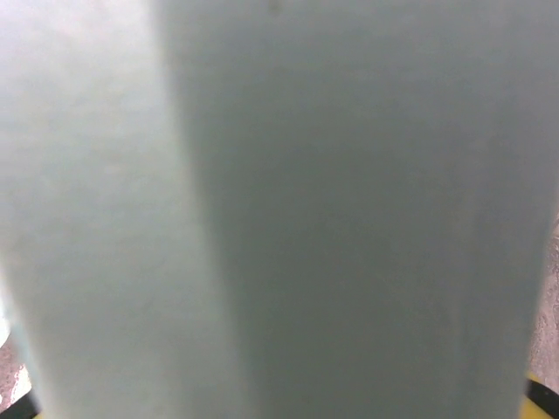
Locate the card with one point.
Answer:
(279, 209)

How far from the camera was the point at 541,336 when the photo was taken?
0.267 meters
